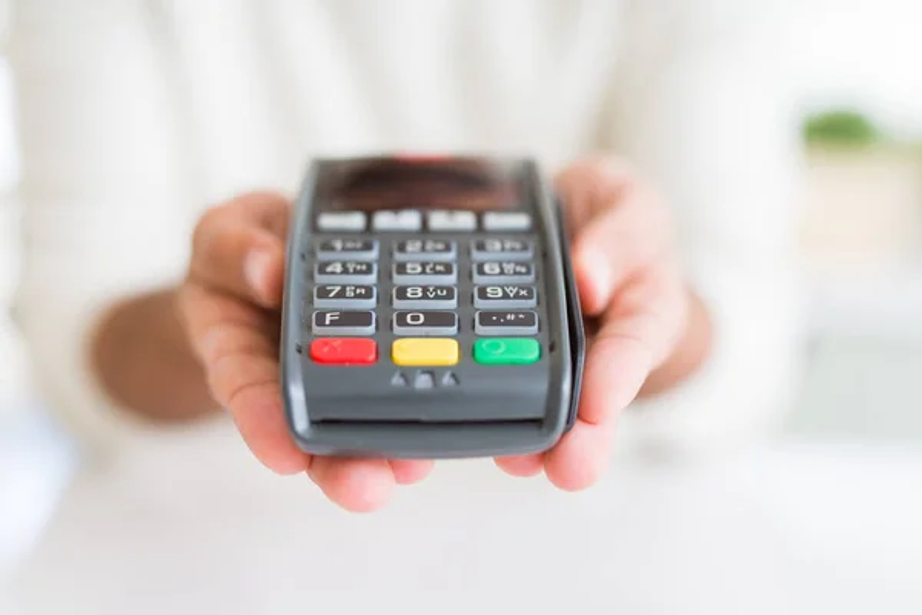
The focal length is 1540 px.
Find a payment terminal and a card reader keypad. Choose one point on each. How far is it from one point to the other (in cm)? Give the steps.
Payment terminal: at (429, 309), depth ≈ 45.1 cm
Card reader keypad: at (424, 289), depth ≈ 46.0 cm
Difference across the image ≈ 0.6 cm
Depth difference = 46.0 − 45.1 = 0.9 cm
Total distance = √(difference across the image² + depth difference²) = √(0.6² + 0.9²) = 1.1 cm
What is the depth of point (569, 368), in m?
0.425
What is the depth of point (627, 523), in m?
0.580
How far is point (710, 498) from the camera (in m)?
0.610
